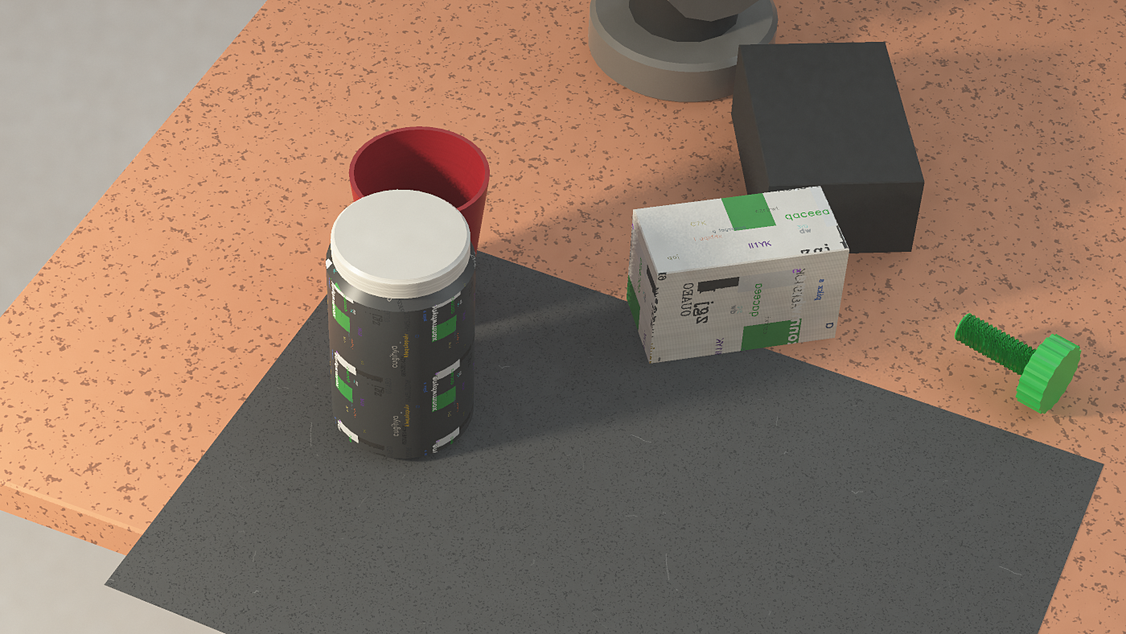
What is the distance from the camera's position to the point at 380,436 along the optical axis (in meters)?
1.42

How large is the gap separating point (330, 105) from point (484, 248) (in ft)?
0.59

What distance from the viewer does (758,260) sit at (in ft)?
4.79

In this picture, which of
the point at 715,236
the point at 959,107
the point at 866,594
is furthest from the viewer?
the point at 959,107

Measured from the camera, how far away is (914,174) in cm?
154.5

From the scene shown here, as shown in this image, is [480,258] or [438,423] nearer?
[438,423]

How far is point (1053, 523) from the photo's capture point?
4.659 ft

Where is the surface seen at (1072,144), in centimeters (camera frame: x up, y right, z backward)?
(12.1, 35.8, -167.1)

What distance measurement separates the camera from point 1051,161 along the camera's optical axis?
1.66 metres

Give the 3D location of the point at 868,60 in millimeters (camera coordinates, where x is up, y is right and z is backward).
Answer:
(175, 209, -1628)

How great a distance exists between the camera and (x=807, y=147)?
1560mm

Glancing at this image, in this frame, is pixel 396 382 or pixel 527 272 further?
pixel 527 272

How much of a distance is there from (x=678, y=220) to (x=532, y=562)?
243 millimetres

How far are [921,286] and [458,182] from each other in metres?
0.32

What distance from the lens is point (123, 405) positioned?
1.46m

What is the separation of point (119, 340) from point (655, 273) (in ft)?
1.12

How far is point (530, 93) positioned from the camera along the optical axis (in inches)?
66.49
